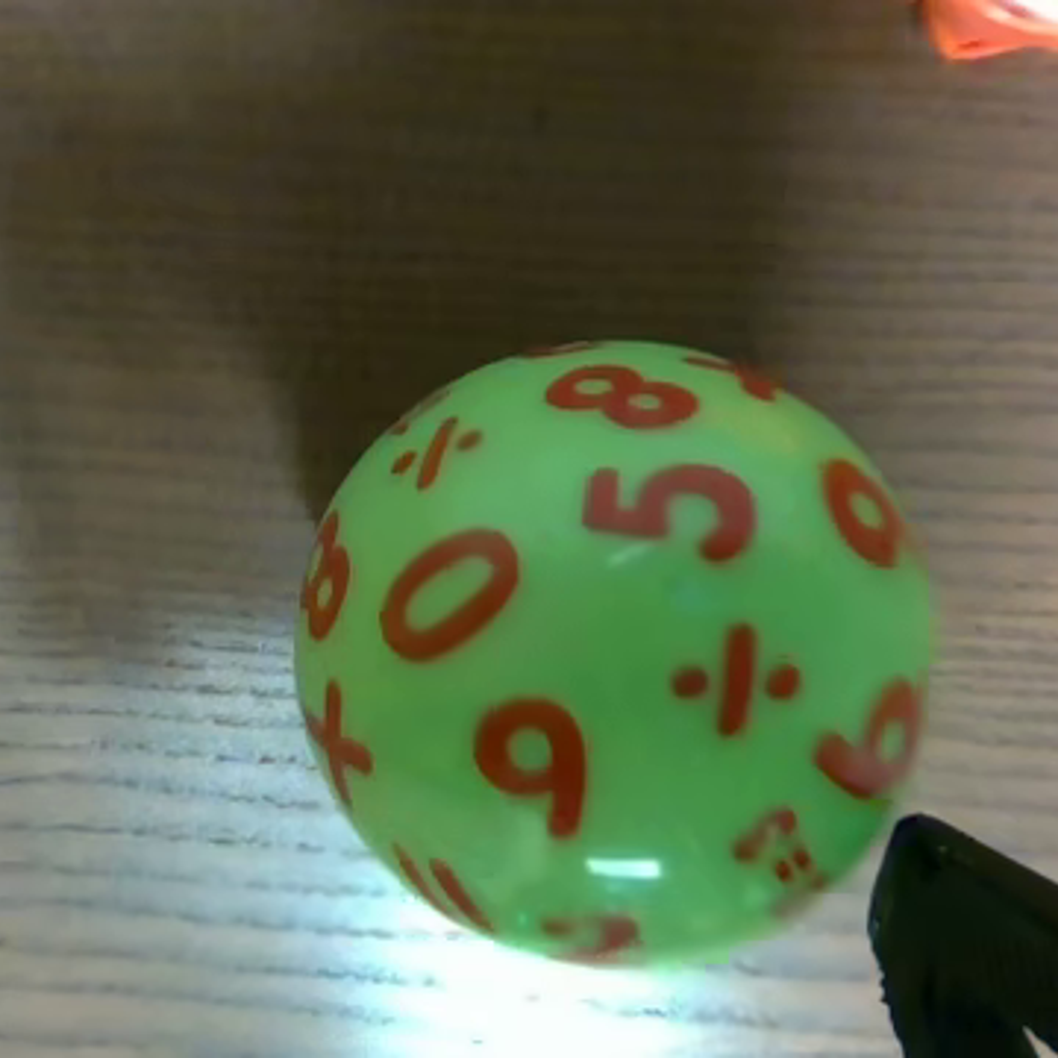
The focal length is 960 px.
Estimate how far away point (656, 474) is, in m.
0.078
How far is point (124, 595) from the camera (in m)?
0.139
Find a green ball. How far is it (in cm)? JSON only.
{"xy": [615, 653], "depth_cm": 7.5}
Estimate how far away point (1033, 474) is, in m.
0.136
